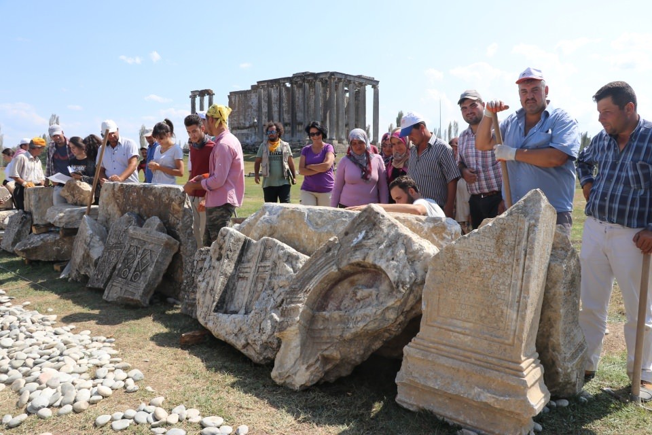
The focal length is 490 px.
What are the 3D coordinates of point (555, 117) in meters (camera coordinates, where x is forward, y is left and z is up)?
(3.54, -1.64, 0.72)

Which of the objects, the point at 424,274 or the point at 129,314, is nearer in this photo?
the point at 424,274

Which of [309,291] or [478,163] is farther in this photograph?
[478,163]

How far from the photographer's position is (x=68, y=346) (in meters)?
3.94

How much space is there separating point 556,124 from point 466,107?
109cm

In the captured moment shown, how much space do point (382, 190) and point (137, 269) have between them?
2.76 m

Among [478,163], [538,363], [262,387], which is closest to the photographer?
[538,363]

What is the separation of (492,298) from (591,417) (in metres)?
1.00

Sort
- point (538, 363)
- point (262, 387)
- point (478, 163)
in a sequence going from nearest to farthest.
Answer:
1. point (538, 363)
2. point (262, 387)
3. point (478, 163)

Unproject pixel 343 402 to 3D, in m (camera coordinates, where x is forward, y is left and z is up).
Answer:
(3.08, -0.11, -1.15)

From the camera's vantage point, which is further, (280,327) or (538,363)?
(280,327)

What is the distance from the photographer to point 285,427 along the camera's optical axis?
279cm

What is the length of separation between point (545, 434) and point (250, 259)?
2.45 metres

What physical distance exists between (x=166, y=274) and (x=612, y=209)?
174 inches

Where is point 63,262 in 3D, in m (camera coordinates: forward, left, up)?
(6.92, 3.68, -0.63)

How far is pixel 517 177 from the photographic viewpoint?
146 inches

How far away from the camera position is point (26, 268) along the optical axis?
276 inches

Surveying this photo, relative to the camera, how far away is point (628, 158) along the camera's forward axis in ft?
10.2

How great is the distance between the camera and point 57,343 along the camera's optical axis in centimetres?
392

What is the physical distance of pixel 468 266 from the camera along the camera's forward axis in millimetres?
2793

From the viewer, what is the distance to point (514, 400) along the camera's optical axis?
255 centimetres

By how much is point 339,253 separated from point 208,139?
3001 millimetres

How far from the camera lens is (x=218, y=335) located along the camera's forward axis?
12.7 feet
